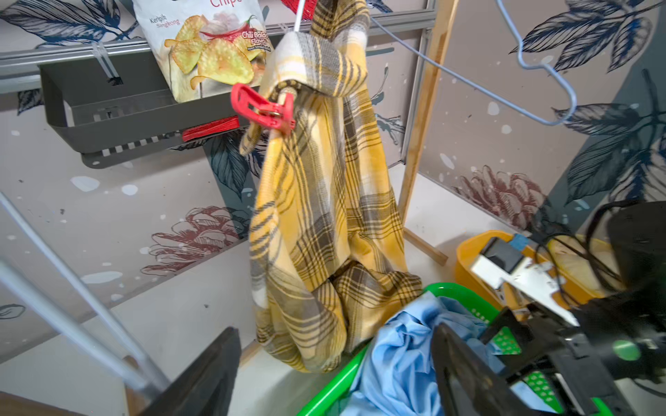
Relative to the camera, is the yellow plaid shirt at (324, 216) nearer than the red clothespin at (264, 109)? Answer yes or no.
no
